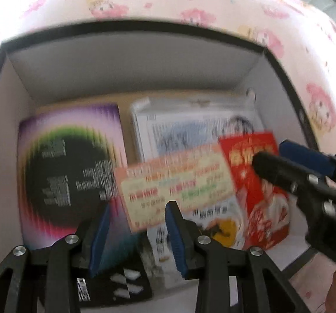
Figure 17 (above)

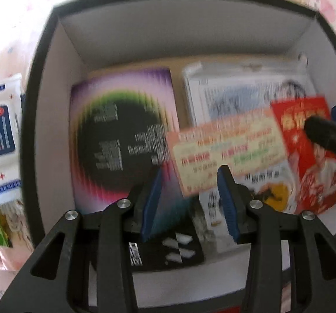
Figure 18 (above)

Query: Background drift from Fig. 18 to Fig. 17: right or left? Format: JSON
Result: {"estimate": "left"}
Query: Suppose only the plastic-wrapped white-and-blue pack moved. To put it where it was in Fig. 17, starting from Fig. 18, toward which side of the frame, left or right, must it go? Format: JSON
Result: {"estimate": "left"}
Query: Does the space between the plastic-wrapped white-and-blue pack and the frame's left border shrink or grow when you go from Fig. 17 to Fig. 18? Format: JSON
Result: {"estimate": "grow"}
